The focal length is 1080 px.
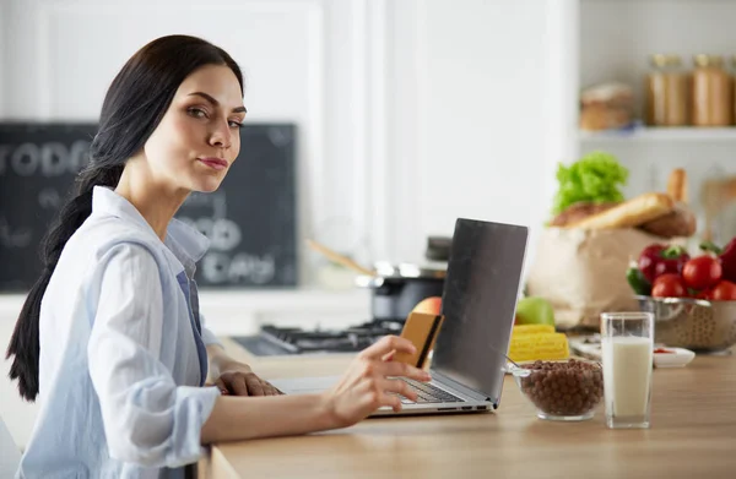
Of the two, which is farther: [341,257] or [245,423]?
[341,257]

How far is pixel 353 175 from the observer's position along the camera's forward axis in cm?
450

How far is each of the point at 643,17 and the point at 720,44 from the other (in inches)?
13.2

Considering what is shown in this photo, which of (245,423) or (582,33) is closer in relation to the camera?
(245,423)

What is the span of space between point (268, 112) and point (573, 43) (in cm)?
128

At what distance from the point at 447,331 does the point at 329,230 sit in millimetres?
2771

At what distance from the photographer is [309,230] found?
14.9ft

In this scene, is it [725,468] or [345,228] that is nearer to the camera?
[725,468]

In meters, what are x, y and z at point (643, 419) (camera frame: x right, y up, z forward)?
(0.34, -0.22, 1.31)

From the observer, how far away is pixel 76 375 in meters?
1.38

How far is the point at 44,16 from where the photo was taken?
4.33 metres

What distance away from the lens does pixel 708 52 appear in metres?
4.39

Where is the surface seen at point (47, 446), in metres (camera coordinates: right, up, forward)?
(-0.42, -0.27, 1.40)

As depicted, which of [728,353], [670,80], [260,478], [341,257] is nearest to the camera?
[260,478]

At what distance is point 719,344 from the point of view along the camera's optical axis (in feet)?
6.58

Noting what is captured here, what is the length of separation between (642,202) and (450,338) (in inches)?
32.0

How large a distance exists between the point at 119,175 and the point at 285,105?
9.47ft

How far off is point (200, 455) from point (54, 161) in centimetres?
339

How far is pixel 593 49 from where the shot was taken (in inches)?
172

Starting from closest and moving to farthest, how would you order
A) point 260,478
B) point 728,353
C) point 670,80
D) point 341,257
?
point 260,478 < point 728,353 < point 341,257 < point 670,80

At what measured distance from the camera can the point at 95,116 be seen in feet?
14.4

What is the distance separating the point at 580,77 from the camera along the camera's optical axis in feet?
14.4

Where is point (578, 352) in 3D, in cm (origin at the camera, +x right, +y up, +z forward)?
(40, -22, 206)
